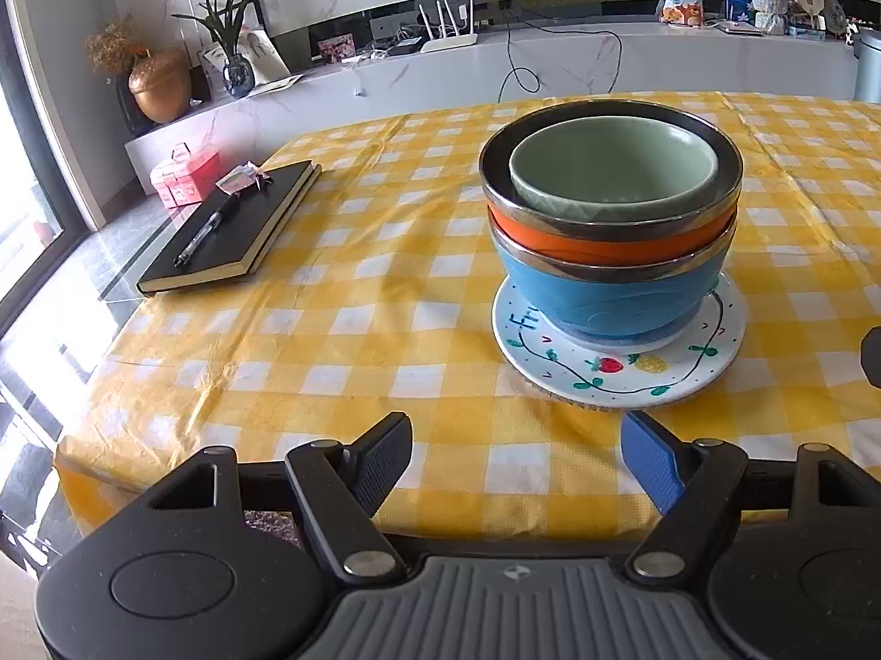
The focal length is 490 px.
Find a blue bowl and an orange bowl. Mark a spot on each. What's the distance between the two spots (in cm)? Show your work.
Blue bowl: pixel (592, 305), depth ≈ 20.9 cm
Orange bowl: pixel (581, 252), depth ≈ 19.2 cm
Gap in the image plane ≈ 2.2 cm
Depth gap = 20.9 - 19.2 = 1.7 cm
Total distance = sqrt(gap in the image plane^2 + depth gap^2) = sqrt(2.2^2 + 1.7^2) = 2.8 cm
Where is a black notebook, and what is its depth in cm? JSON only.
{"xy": [236, 246], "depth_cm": 38.0}
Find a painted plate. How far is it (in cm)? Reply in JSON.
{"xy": [585, 376], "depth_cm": 24.1}
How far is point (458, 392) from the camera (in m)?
0.261
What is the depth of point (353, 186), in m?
0.483
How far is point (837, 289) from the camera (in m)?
0.279
